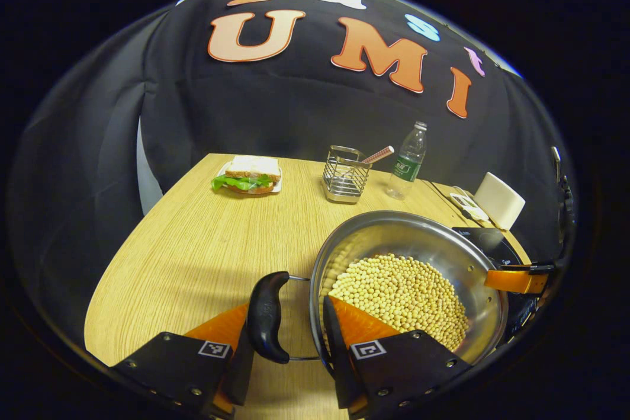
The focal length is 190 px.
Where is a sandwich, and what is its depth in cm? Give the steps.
Position in the image: (250, 176)
Opposite edges: (224, 172), (280, 176)
Span in the image = √((280 - 224)² + (176 - 172)²) = 56 px
True span ≈ 11.0 cm
Depth = focal length · true span / span in the image = 190 · 11.0 / 56 = 37.3 cm
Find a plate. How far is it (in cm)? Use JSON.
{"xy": [277, 185], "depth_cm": 39.6}
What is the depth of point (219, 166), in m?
0.48
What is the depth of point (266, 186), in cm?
35.6
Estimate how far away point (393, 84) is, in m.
0.44
